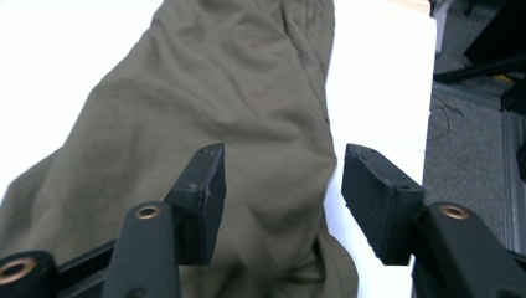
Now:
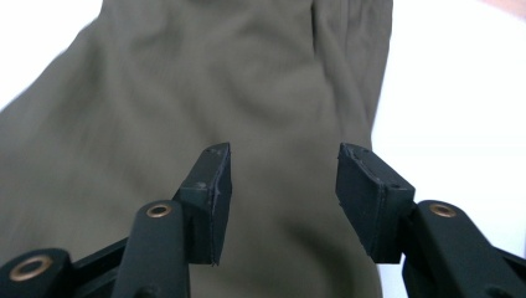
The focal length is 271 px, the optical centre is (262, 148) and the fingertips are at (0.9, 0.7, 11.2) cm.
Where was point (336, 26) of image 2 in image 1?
[299, 24]
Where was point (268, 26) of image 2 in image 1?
[255, 19]
